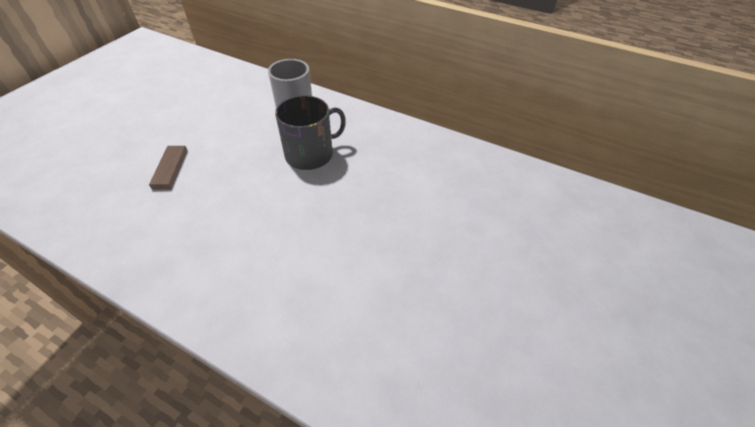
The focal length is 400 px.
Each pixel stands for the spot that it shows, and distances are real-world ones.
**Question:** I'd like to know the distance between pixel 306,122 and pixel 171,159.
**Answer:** 25.1cm.

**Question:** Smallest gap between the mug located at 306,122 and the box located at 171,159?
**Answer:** 18.2cm.

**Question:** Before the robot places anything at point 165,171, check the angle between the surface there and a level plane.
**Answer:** 0°.

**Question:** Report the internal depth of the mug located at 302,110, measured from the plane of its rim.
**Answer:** 9.4cm.

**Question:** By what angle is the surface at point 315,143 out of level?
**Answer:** 90°.

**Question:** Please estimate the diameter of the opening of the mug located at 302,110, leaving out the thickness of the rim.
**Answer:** 8.6cm.

